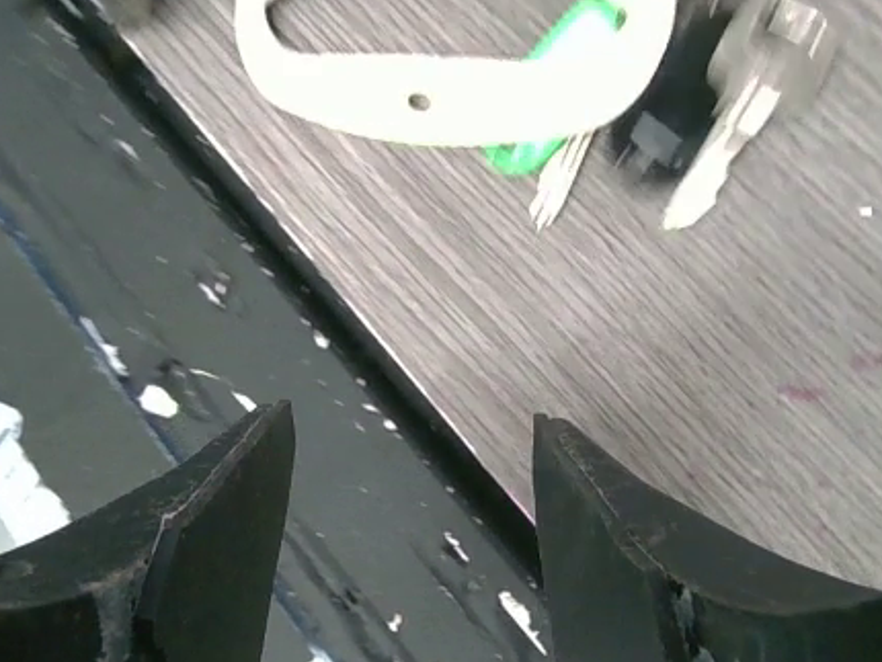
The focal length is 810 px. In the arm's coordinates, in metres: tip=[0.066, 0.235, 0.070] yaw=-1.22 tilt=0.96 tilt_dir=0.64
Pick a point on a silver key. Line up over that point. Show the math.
Silver key: pixel (558, 175)
Where the gripper would land: (503, 415)
Error right in the image ≈ 0.015 m
Error up in the image ≈ 0.061 m
Image right, in the arm's axes = (cos(yaw), sin(yaw)) = (cos(-1.22), sin(-1.22)) = (0.344, -0.939)
Image up, in the arm's axes = (-sin(yaw), cos(yaw)) = (0.939, 0.344)
Move = error right × image right + error up × image up = 0.015 × (0.344, -0.939) + 0.061 × (0.939, 0.344) = (0.062, 0.007) m
New position = tip + move = (0.066, 0.235) + (0.062, 0.007) = (0.128, 0.242) m
Distance to move = √(0.062² + 0.007²) = 0.062 m
Already lined up (within 0.02 m)? 0.062 ≥ 0.02, so no
